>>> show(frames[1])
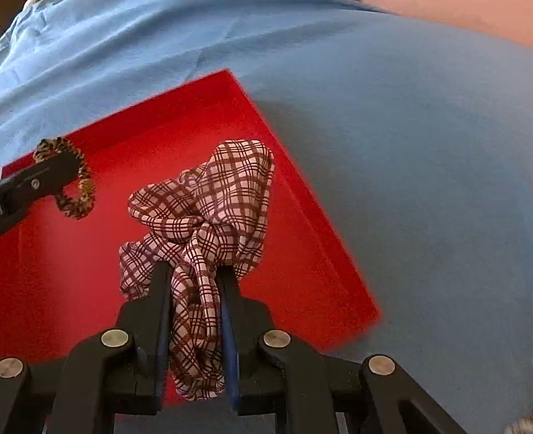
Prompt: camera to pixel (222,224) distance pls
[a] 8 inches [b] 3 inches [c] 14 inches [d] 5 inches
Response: d

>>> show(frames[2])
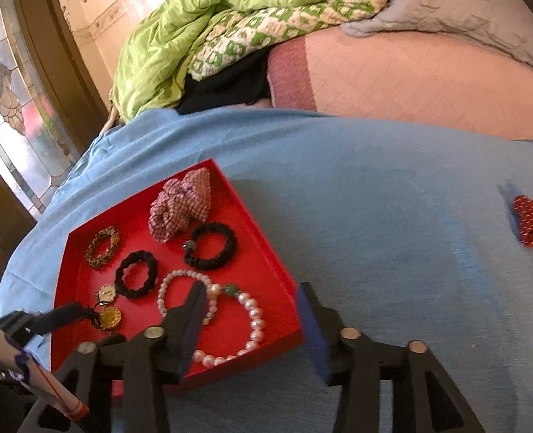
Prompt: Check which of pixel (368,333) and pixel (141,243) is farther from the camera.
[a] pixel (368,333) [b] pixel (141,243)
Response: b

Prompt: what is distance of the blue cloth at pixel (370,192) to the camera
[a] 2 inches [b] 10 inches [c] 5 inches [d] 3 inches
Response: b

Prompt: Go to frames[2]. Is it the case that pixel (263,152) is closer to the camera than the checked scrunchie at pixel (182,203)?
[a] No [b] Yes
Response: a

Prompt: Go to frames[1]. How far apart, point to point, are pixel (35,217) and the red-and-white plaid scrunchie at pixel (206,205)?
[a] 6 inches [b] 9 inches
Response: b

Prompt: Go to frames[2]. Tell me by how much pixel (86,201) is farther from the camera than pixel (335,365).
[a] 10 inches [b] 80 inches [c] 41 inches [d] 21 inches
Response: a

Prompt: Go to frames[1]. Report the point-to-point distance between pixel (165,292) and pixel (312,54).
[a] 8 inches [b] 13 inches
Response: b

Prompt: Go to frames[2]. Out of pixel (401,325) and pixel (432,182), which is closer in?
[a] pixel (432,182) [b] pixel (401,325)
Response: b

